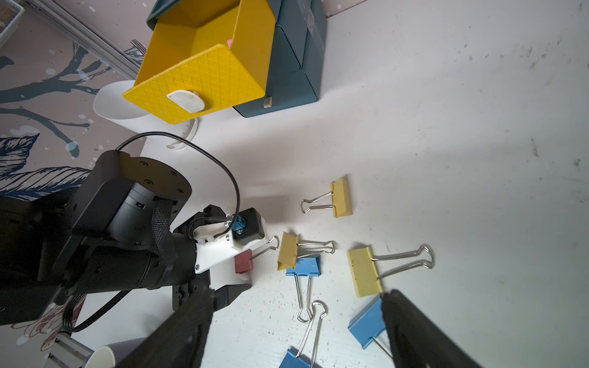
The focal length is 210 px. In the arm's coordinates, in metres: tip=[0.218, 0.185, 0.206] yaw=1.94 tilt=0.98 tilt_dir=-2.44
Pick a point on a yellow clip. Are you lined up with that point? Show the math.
Yellow clip: pixel (340, 205)
Going straight down, the gripper lands at: (363, 292)
Gap right in the image ≈ -0.020 m
Gap up in the image ≈ 0.106 m
Image right, in the arm's axes = (cos(yaw), sin(yaw)) = (cos(1.94), sin(1.94)) = (-0.361, 0.933)
Image up, in the arm's axes = (-sin(yaw), cos(yaw)) = (-0.933, -0.361)
Move = gap right × image right + gap up × image up = -0.020 × (-0.361, 0.933) + 0.106 × (-0.933, -0.361) = (-0.092, -0.057) m
Target = tip + move = (0.218, 0.185) + (-0.092, -0.057) = (0.126, 0.128) m
Length of the move = √((-0.092)² + (-0.057)²) = 0.108 m
Lined up (within 0.02 m)? 0.108 ≥ 0.02, so no
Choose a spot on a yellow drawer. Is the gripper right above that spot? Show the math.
Yellow drawer: pixel (203, 60)
Going straight down, the gripper lands at: (363, 292)
Gap right in the image ≈ -0.097 m
Gap up in the image ≈ 0.194 m
Image right, in the arm's axes = (cos(yaw), sin(yaw)) = (cos(1.94), sin(1.94)) = (-0.361, 0.933)
Image up, in the arm's axes = (-sin(yaw), cos(yaw)) = (-0.933, -0.361)
Move = gap right × image right + gap up × image up = -0.097 × (-0.361, 0.933) + 0.194 × (-0.933, -0.361) = (-0.146, -0.161) m
Target = tip + move = (0.218, 0.185) + (-0.146, -0.161) = (0.072, 0.024) m
Length of the move = √((-0.146)² + (-0.161)²) = 0.217 m
Lined up (within 0.02 m)? 0.217 ≥ 0.02, so no
